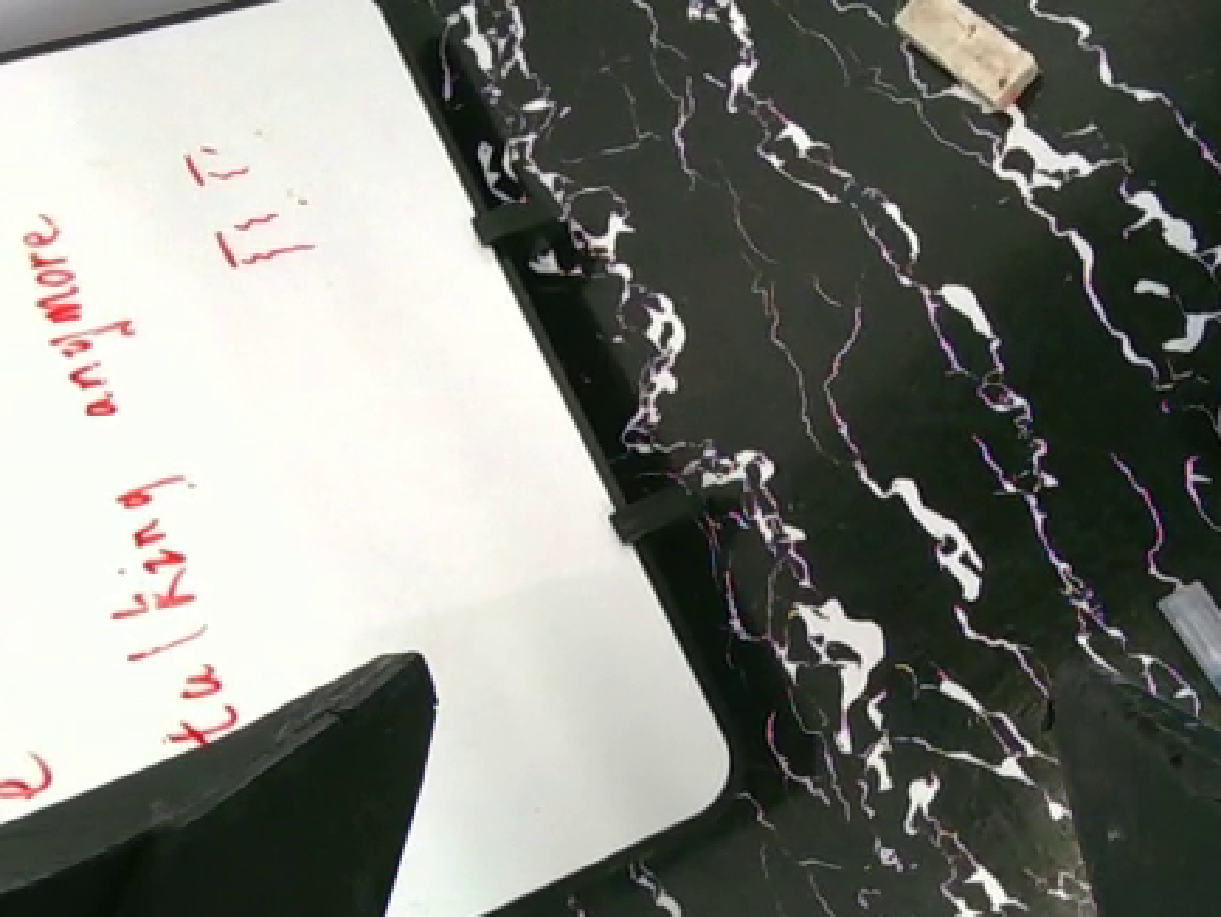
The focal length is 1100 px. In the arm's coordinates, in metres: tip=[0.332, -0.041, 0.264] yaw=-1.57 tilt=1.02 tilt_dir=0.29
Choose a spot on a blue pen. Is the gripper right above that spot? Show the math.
Blue pen: at (1191, 611)
Where the gripper would land: (1061, 659)
Offset right in the picture ~ 0.043 m
Offset up in the picture ~ 0.016 m
Picture right, in the arm's axes = (cos(yaw), sin(yaw)) = (cos(-1.57), sin(-1.57)) = (0.001, -1.000)
Picture up, in the arm's axes = (-sin(yaw), cos(yaw)) = (1.000, 0.001)
Move = offset right * picture right + offset up * picture up = 0.043 * (0.001, -1.000) + 0.016 * (1.000, 0.001) = (0.016, -0.043) m
New position = tip + move = (0.332, -0.041) + (0.016, -0.043) = (0.348, -0.084) m
Length of the move = sqrt(0.016**2 + (-0.043)**2) = 0.046 m
Lined up (within 0.02 m)? 0.046 >= 0.02, so no
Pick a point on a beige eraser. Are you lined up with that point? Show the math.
Beige eraser: at (960, 37)
Where the gripper would land: (1061, 659)
Offset right in the picture ~ -0.029 m
Offset up in the picture ~ 0.223 m
Picture right, in the arm's axes = (cos(yaw), sin(yaw)) = (cos(-1.57), sin(-1.57)) = (0.001, -1.000)
Picture up, in the arm's axes = (-sin(yaw), cos(yaw)) = (1.000, 0.001)
Move = offset right * picture right + offset up * picture up = -0.029 * (0.001, -1.000) + 0.223 * (1.000, 0.001) = (0.223, 0.029) m
New position = tip + move = (0.332, -0.041) + (0.223, 0.029) = (0.555, -0.012) m
Length of the move = sqrt(0.223**2 + 0.029**2) = 0.225 m
Lined up (within 0.02 m)? 0.225 >= 0.02, so no
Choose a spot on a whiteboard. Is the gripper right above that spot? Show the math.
Whiteboard: at (218, 431)
Where the gripper would land: (1061, 659)
Offset right in the picture ~ -0.292 m
Offset up in the picture ~ 0.081 m
Picture right, in the arm's axes = (cos(yaw), sin(yaw)) = (cos(-1.57), sin(-1.57)) = (0.001, -1.000)
Picture up, in the arm's axes = (-sin(yaw), cos(yaw)) = (1.000, 0.001)
Move = offset right * picture right + offset up * picture up = -0.292 * (0.001, -1.000) + 0.081 * (1.000, 0.001) = (0.081, 0.292) m
New position = tip + move = (0.332, -0.041) + (0.081, 0.292) = (0.413, 0.251) m
Length of the move = sqrt(0.081**2 + 0.292**2) = 0.303 m
Lined up (within 0.02 m)? 0.303 >= 0.02, so no
